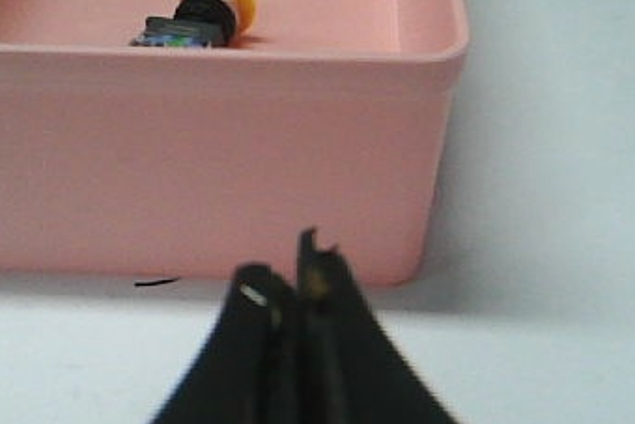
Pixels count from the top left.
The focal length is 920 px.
How far left or right should I steer the arm to line up with the single button at (195, 19), in metres? Digits only. Count left as positive.
Answer: +0.042
If the end effector travels 0.8 m straight along where it's pointed, does it stop short of the single button at (195, 19)?
Answer: Nope.
